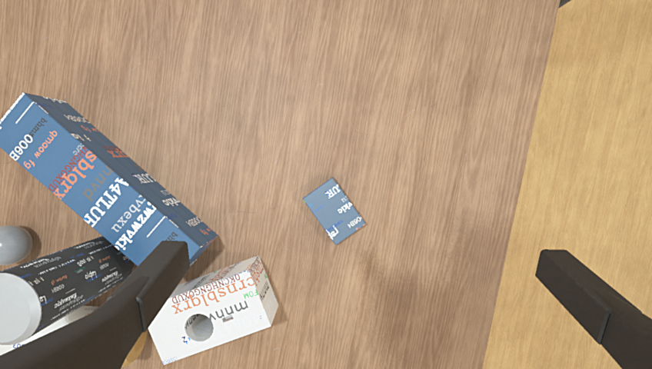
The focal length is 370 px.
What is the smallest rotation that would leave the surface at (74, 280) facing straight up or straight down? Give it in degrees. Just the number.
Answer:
90
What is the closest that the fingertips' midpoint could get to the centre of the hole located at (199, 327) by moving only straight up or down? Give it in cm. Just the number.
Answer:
18
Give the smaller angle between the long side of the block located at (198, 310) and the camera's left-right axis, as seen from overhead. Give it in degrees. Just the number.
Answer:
21
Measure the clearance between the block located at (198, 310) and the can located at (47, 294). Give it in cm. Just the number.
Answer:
4
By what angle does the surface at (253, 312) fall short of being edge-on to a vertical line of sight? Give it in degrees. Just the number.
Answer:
90
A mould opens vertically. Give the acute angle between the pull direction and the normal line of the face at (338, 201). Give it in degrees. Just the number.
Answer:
0
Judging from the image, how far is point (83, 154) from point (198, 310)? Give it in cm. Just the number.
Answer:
17
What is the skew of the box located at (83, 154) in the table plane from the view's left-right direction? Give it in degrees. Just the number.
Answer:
42
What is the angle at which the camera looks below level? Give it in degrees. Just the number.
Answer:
86
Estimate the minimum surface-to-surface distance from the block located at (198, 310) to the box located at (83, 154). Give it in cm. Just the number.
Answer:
1
